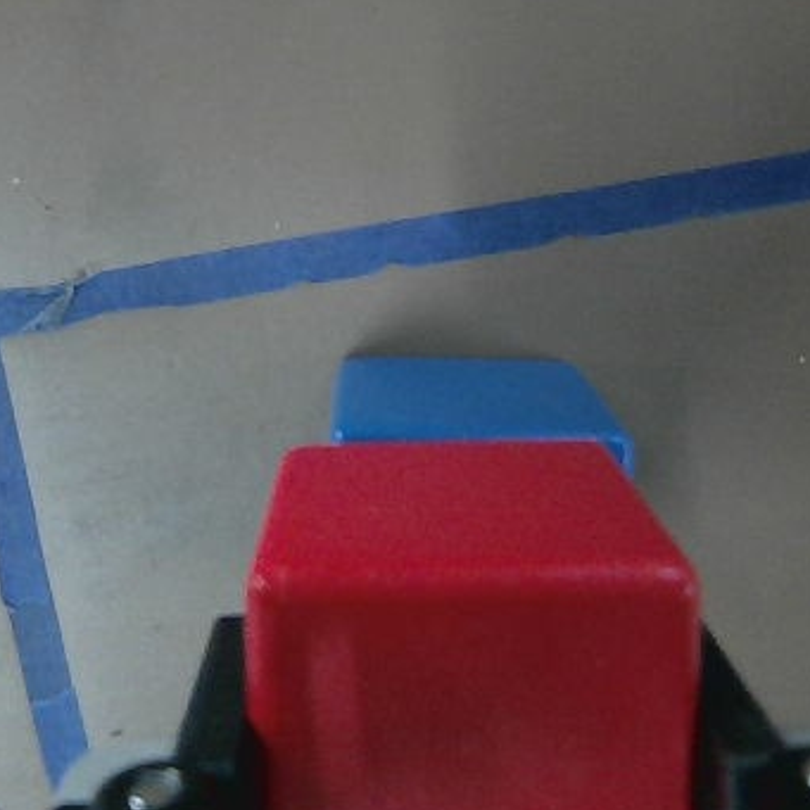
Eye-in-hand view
<question>How much higher or lower than the tool line is the red block at pixel column 466, row 642, as seen by the wrist camera, in inches? Reply in plain English.</question>
<answer>In tool coordinates, the vertical delta from the gripper's pointing axis to the red block at pixel column 466, row 642 is 0.9 inches up.</answer>
